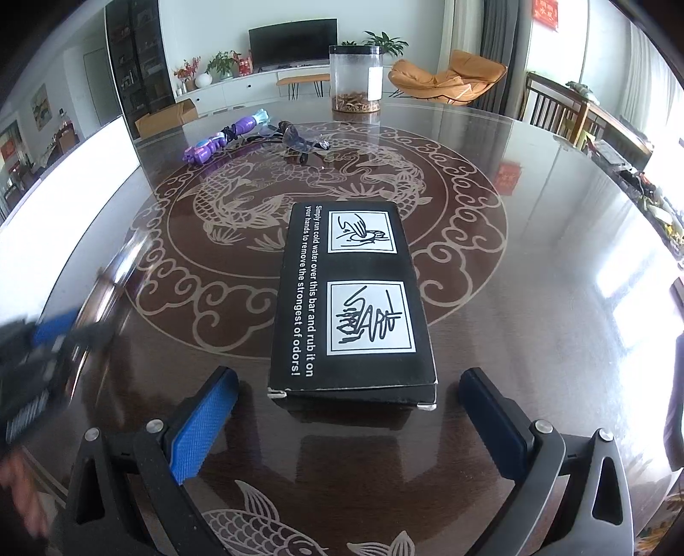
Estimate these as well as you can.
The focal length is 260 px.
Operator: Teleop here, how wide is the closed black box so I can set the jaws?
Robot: 5.5cm
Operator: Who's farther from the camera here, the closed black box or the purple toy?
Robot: the purple toy
